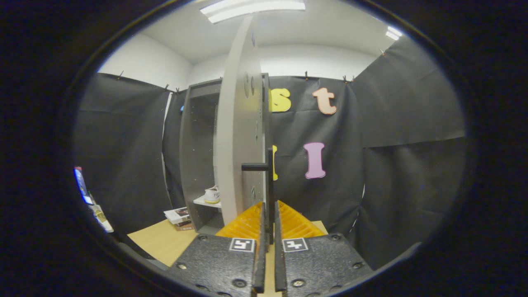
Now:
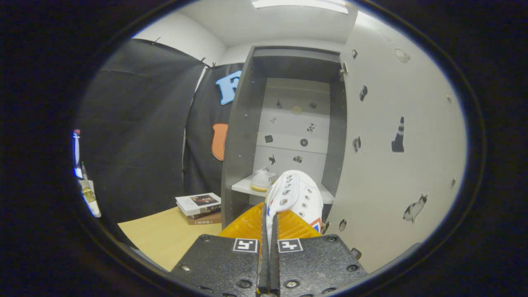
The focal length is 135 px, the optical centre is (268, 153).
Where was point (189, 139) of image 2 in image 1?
[167, 162]
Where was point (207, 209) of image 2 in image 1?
[187, 218]
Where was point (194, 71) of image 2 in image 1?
[160, 100]
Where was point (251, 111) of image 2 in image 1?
[200, 141]
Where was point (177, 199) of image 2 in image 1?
[165, 212]
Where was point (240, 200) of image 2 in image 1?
[208, 210]
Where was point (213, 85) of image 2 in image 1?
[178, 111]
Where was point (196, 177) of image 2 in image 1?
[179, 194]
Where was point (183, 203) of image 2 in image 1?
[170, 215]
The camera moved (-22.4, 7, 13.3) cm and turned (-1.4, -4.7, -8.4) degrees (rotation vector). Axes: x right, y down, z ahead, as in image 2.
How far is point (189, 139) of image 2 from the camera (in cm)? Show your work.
Match in image 1: (167, 162)
Lens distortion: too large to triangulate
Depth ≈ 95.0 cm
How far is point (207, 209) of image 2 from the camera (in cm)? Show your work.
Match in image 1: (187, 218)
Lens distortion: too large to triangulate
Depth ≈ 56.9 cm
